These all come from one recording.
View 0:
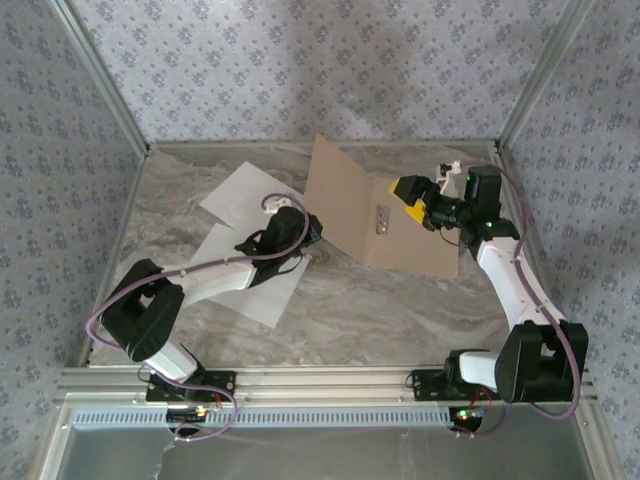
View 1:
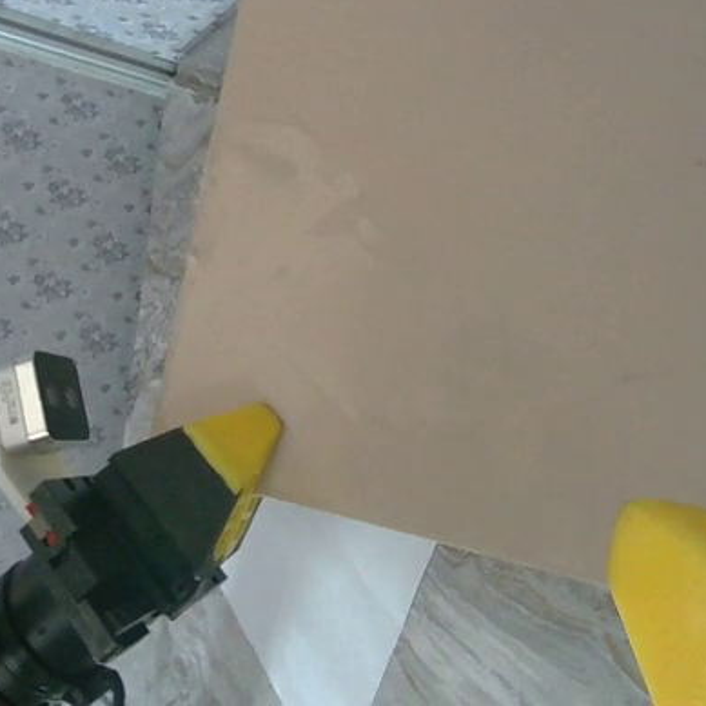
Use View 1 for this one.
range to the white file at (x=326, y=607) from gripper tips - 16 inches.
